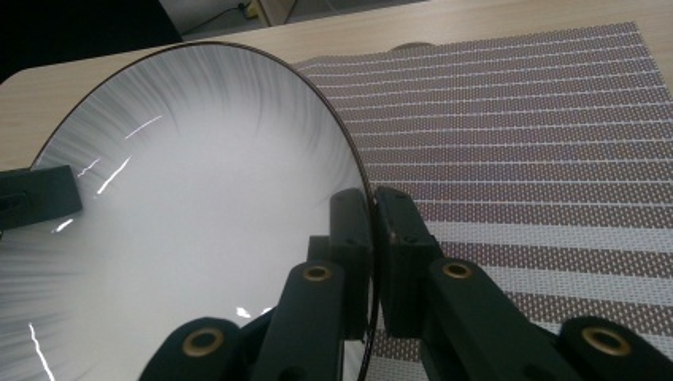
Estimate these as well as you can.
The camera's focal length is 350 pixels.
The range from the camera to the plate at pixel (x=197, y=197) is 17 centimeters.
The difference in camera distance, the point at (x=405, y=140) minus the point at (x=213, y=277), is 5 centimeters.
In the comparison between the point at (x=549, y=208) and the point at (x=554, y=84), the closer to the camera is the point at (x=549, y=208).
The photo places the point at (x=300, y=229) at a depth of 16 centimeters.
